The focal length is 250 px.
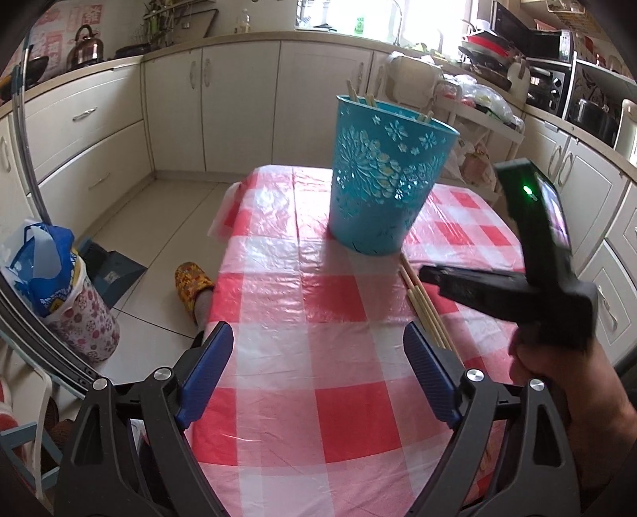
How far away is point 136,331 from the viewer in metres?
0.57

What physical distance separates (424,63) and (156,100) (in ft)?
4.03

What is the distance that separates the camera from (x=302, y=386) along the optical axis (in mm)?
159

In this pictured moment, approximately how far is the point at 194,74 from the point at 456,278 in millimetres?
1251

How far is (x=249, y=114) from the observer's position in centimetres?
92.9

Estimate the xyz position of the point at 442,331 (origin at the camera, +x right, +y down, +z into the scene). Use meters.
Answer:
(0.121, 0.070, 0.208)

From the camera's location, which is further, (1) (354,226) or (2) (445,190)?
(2) (445,190)

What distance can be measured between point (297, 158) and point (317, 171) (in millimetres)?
715

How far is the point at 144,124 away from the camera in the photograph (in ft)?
3.04

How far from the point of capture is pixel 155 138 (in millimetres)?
1005

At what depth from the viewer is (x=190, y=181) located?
1.20m

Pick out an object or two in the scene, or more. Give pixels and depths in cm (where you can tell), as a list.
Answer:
- bagged bin [59, 286]
- blue dustpan [113, 271]: 67.8 cm
- red-and-white checked tablecloth [311, 302]: 21.9 cm
- teal cut-out bucket [382, 183]: 21.3 cm

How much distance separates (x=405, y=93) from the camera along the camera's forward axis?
0.69 m

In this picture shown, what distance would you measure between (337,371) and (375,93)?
1.01m

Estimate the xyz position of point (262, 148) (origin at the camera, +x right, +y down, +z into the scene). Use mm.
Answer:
(-252, -514, 1045)

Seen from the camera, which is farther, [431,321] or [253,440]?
[431,321]

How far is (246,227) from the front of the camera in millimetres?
282

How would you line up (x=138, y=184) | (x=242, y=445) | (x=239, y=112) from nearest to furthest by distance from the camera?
1. (x=242, y=445)
2. (x=239, y=112)
3. (x=138, y=184)
